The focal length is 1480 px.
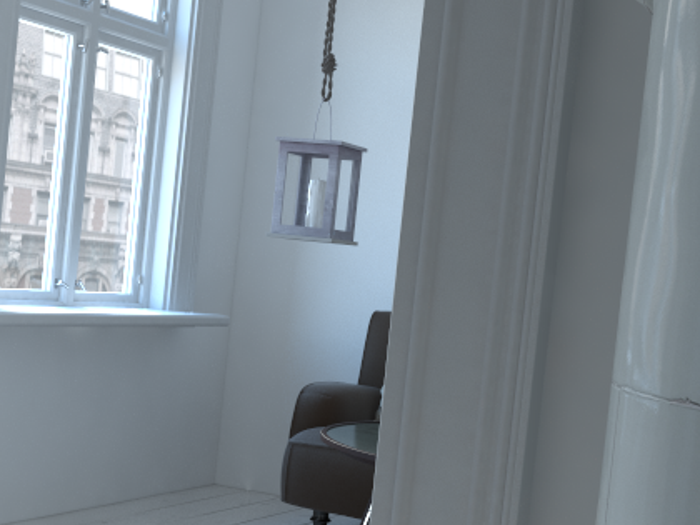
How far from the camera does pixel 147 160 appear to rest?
226 inches

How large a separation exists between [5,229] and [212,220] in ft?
4.11

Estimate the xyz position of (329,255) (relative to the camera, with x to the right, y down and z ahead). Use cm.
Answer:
(-9, -3, 614)

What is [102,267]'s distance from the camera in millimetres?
5563

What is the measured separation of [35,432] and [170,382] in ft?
2.90

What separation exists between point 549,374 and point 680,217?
22.9 inches

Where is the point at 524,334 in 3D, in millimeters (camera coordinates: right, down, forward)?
(185, 77, 1573)

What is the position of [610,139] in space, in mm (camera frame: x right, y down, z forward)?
(281, -132, 1603)

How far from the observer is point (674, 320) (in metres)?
1.05

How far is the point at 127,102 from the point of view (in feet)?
18.4

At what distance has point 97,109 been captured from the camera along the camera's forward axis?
214 inches

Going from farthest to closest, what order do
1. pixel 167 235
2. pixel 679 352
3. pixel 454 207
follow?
pixel 167 235 → pixel 454 207 → pixel 679 352

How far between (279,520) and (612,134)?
420 centimetres

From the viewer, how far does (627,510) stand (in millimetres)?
1094

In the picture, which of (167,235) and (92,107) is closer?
(92,107)

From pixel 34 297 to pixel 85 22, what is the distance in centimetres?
99

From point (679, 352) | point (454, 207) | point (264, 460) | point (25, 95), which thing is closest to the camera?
point (679, 352)

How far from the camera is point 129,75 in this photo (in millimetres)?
5614

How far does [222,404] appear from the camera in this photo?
6.33 metres

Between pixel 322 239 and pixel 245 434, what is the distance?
1864 millimetres

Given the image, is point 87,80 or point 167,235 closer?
point 87,80

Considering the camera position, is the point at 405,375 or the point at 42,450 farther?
the point at 42,450

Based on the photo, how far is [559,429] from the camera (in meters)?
1.61
